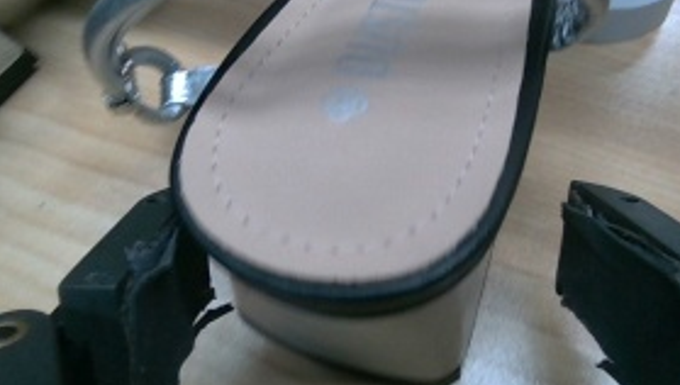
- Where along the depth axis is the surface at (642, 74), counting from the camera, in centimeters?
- The depth is 14.5 centimeters.
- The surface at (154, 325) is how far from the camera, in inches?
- Estimated at 2.7 inches.
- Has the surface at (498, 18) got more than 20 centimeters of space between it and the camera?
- No.
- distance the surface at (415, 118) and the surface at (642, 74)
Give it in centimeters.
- roughly 10.0 centimeters
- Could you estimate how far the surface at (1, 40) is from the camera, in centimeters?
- About 16.3 centimeters.
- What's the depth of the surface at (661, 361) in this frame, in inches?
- Around 2.8 inches.
